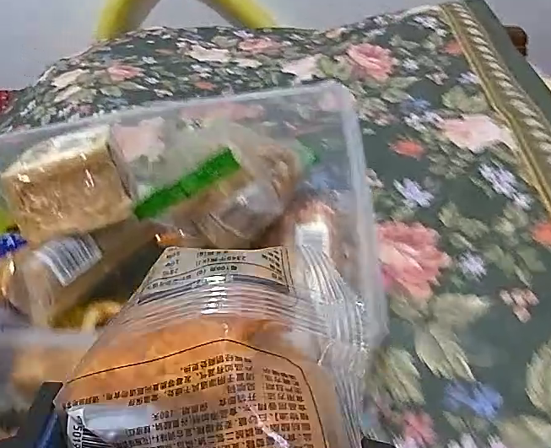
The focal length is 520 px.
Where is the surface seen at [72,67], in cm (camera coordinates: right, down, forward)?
(-23.5, -19.1, 57.2)

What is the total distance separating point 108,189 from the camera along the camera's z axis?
23.1cm

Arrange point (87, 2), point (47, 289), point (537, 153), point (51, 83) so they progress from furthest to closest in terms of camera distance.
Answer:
1. point (87, 2)
2. point (51, 83)
3. point (537, 153)
4. point (47, 289)

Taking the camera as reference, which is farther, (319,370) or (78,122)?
(78,122)

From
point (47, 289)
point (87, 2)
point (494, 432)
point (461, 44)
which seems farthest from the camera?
point (87, 2)

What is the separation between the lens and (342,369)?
0.320ft

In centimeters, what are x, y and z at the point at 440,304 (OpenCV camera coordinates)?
(8.3, 3.8, 24.8)

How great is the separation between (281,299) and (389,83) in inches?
15.35

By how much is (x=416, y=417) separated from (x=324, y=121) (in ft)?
0.53

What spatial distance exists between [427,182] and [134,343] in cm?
26.2

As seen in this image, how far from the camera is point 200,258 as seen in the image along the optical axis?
0.12 metres

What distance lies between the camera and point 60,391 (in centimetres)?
9.7

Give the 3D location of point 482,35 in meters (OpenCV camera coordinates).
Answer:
(0.218, -0.195, 0.486)

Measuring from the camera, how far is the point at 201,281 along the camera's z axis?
109 mm

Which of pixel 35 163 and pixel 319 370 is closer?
pixel 319 370

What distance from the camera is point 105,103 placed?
44.2cm

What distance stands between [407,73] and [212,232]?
307mm

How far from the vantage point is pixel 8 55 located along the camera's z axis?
137.8 centimetres

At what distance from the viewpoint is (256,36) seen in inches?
27.35

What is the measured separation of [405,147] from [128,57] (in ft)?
1.21

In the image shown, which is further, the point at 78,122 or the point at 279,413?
the point at 78,122

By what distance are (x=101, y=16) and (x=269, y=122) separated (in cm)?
125.1

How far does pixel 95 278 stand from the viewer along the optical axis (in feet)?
0.78
